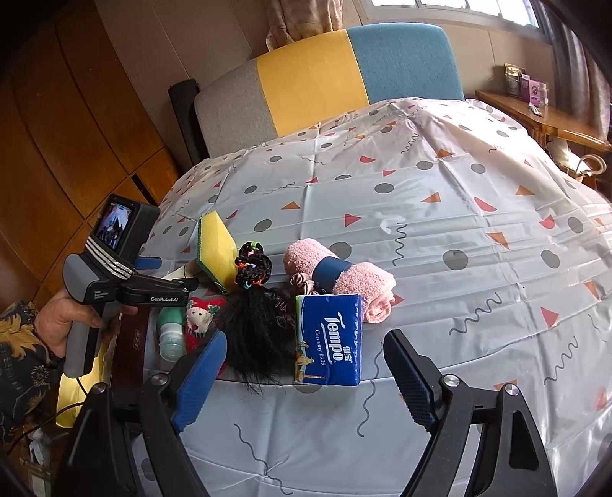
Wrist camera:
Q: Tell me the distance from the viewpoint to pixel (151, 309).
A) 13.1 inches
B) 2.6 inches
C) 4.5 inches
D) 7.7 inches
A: A)
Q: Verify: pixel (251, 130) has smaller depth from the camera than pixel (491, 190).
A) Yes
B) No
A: B)
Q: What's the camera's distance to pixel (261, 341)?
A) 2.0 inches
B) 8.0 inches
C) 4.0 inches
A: B)
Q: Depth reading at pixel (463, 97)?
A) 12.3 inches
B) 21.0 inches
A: B)
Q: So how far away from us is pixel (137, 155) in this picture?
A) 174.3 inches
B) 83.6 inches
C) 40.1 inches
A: C)
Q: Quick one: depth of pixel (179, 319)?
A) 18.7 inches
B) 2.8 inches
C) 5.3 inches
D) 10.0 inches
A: D)
